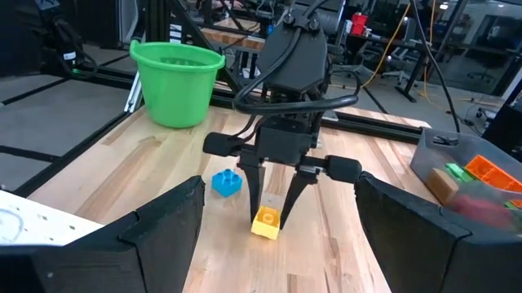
<question>distance from fingertips to the blue brick at (227, 183)? In cm, please. Round it.</question>
<answer>It's 27 centimetres.</answer>
